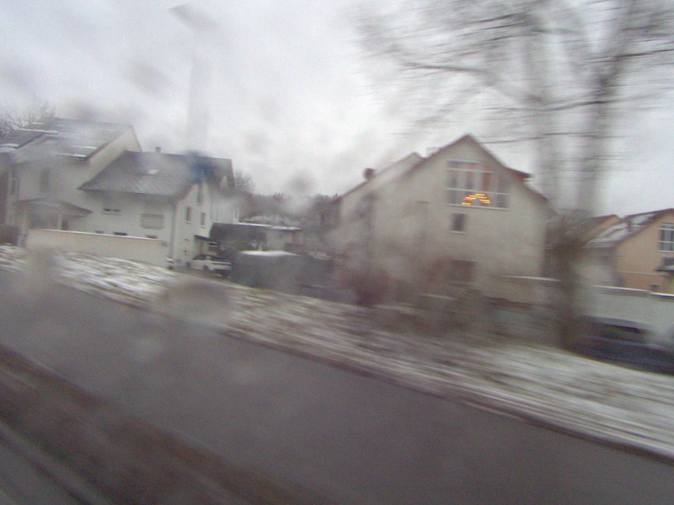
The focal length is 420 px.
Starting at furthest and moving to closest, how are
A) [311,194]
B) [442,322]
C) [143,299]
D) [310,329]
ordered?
[311,194] → [143,299] → [310,329] → [442,322]

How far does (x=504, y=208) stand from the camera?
26532 mm

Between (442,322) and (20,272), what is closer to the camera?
(442,322)

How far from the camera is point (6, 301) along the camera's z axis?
6.91 metres

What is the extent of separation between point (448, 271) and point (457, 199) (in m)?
21.7

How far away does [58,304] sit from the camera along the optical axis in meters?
7.31

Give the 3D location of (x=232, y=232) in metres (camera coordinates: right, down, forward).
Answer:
(-13.89, -2.50, 55.52)

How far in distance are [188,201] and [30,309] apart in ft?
9.57

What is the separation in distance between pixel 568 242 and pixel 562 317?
179 centimetres

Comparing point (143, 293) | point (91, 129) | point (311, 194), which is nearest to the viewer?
point (143, 293)

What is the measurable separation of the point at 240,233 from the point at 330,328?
49839 mm

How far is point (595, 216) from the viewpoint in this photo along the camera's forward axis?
9.21 meters

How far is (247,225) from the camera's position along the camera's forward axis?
5665 centimetres

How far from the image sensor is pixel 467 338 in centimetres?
660

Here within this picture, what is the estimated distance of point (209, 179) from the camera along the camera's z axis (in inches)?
294

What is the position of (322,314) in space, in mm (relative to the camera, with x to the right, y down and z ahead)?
(-285, 1163, 8114)

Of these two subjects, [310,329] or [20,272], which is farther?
[20,272]

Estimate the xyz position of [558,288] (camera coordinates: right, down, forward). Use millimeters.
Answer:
(4824, 756, 8944)

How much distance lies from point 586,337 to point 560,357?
258 centimetres

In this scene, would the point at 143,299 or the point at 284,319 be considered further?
the point at 143,299

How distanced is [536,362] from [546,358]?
0.35m

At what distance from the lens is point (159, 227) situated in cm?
3369

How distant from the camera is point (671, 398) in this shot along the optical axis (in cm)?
508
